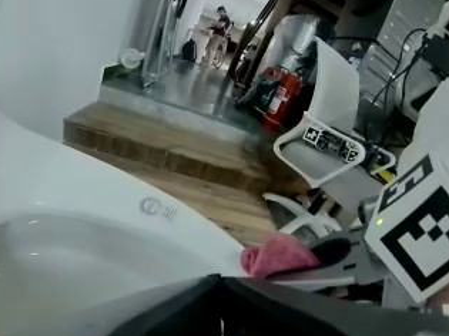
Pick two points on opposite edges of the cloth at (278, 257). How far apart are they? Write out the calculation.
True span ≈ 3.9 cm
Edges: (273, 234), (282, 272)
Span in pixels = sqrt((282 - 273)^2 + (272 - 234)^2) = 39 px
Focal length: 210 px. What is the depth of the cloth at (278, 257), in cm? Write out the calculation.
Distance = focal length * true span / span in pixels = 210 * 3.9 / 39 = 21.0 cm
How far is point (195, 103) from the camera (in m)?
1.478
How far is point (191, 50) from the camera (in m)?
4.121
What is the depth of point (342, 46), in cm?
138.4
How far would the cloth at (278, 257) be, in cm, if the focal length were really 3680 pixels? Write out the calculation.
Distance = focal length * true span / span in pixels = 3680 * 3.9 / 39 = 368.0 cm
